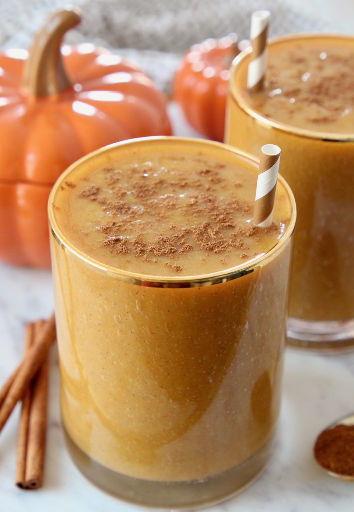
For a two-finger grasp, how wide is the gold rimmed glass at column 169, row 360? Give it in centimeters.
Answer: About 8 cm.
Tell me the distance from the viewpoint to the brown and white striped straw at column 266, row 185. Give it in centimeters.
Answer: About 33 cm.
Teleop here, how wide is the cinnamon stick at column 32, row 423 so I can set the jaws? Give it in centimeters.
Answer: About 1 cm.
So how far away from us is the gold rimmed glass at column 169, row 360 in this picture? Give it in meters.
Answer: About 0.33 m.
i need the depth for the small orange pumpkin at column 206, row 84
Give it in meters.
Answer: About 0.54 m.
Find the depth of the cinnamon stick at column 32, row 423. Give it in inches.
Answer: About 15 in.
